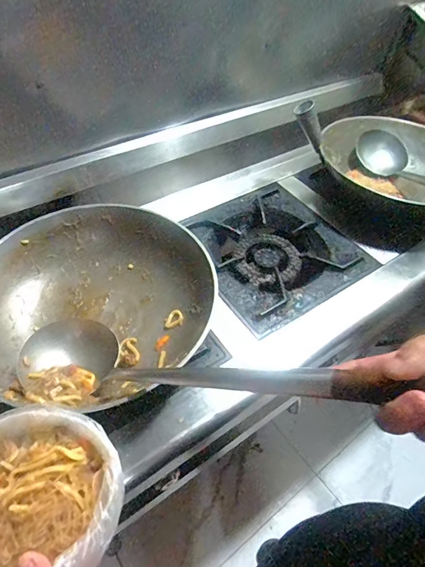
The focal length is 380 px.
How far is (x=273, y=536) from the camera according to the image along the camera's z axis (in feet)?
3.70

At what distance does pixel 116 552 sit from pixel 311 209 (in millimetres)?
1046

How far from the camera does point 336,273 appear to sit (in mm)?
671

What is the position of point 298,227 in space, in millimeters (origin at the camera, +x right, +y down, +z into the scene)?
(177, -115, 770)

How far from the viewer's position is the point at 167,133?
3.521 ft

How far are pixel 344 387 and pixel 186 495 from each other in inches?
42.75

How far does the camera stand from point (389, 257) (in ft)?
2.41

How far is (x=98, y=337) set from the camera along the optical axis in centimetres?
50.0

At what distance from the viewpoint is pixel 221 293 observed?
62.3 cm

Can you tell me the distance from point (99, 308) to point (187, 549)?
911mm

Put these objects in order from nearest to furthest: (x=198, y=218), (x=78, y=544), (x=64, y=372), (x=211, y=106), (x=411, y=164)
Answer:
(x=78, y=544), (x=64, y=372), (x=198, y=218), (x=411, y=164), (x=211, y=106)

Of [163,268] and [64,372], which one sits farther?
[163,268]

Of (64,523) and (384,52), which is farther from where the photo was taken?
(384,52)

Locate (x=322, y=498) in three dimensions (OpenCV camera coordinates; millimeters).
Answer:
(348, 682, 1195)

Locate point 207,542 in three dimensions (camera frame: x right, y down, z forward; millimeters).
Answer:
(-15, 769, 1121)

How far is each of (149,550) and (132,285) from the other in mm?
891

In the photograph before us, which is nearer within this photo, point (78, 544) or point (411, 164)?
point (78, 544)

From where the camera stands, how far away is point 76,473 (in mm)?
353

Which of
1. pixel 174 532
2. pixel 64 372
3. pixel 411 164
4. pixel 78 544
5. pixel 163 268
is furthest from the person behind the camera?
pixel 174 532

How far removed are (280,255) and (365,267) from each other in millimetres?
156

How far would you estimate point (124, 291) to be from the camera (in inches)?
23.77

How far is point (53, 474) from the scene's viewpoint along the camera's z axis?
1.142 ft

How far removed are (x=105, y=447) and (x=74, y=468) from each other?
3.2 cm
